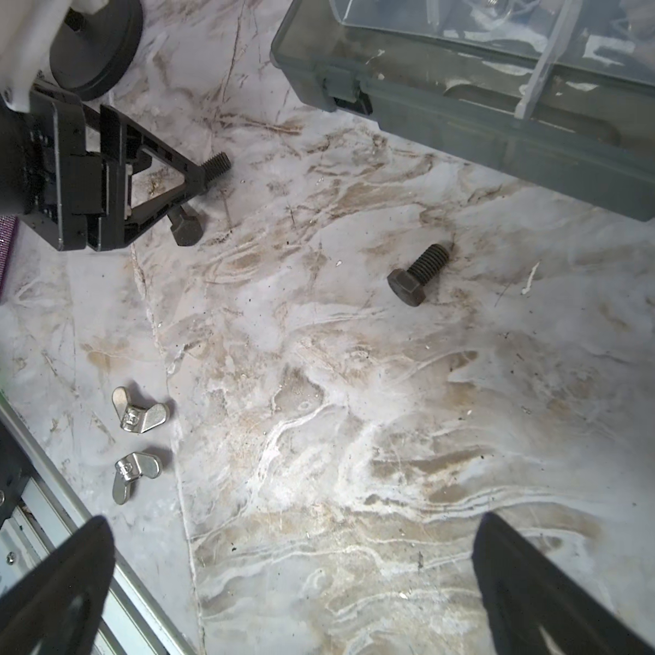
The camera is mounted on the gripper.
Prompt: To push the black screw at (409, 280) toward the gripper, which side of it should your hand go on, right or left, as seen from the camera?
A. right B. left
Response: A

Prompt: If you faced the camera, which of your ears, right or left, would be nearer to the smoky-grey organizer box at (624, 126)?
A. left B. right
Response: A

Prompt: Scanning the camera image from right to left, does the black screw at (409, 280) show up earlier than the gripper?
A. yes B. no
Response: A

